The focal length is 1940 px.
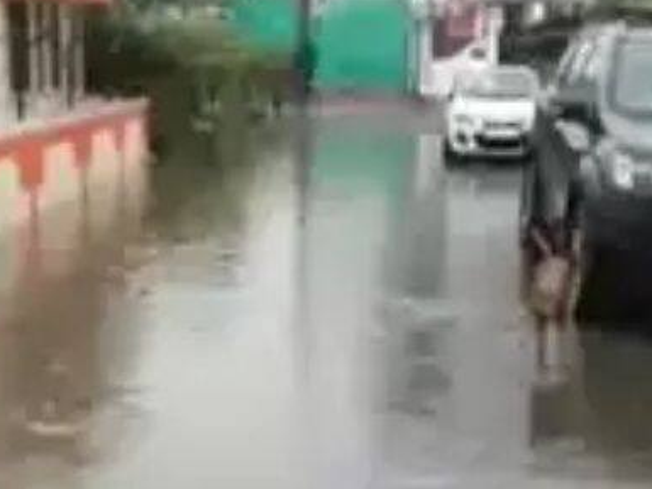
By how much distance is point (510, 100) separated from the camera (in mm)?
26323

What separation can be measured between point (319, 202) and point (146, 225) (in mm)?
2843

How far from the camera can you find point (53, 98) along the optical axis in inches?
1007

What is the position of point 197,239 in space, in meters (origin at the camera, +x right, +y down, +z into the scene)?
(-1.00, -0.04, 15.14)

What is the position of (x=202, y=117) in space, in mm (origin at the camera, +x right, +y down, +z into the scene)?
(-1890, -1946, 29915)

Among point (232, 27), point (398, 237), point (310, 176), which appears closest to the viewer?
point (398, 237)

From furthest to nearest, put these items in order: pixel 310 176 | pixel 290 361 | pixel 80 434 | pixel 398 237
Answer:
pixel 310 176
pixel 398 237
pixel 290 361
pixel 80 434

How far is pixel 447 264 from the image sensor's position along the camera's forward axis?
13.6 metres

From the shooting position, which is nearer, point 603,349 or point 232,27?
point 603,349

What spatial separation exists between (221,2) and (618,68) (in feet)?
121

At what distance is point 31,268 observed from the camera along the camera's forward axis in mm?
13016

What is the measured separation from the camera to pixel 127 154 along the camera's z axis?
2278cm

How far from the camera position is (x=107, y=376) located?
903 cm

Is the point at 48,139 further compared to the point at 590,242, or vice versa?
the point at 48,139

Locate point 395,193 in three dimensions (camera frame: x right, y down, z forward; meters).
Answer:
(0.71, -0.52, 19.98)

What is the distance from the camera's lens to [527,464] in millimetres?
7317

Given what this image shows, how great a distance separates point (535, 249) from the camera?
41.7 feet

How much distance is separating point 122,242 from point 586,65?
169 inches

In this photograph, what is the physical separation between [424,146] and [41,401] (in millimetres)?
21490

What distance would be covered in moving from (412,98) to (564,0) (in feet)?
13.6

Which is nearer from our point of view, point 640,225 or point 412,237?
point 640,225

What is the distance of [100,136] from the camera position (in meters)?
20.4

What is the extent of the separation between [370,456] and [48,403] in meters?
1.68
